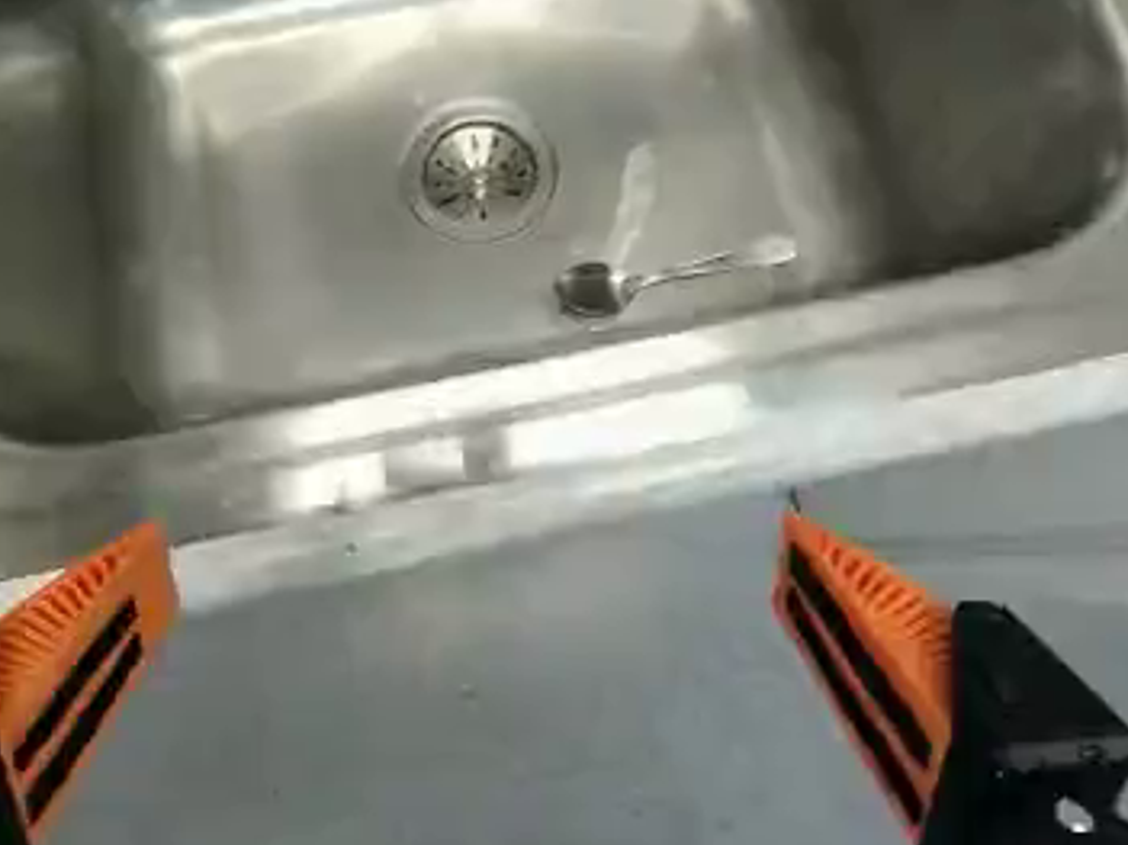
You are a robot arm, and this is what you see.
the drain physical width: 11 centimetres
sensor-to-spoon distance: 53 centimetres
